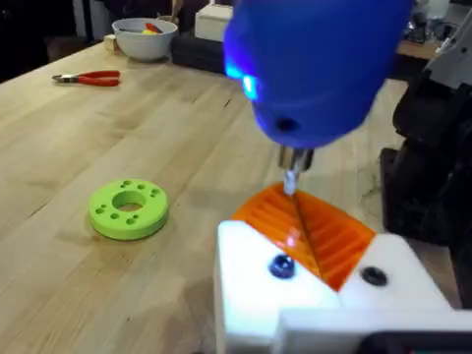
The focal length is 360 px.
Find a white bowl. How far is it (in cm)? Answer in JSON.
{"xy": [144, 47], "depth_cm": 81.2}
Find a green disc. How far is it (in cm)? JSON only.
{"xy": [129, 202], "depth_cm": 42.2}
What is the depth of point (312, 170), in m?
0.52
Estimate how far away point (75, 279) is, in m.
0.34
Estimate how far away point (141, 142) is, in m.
0.55
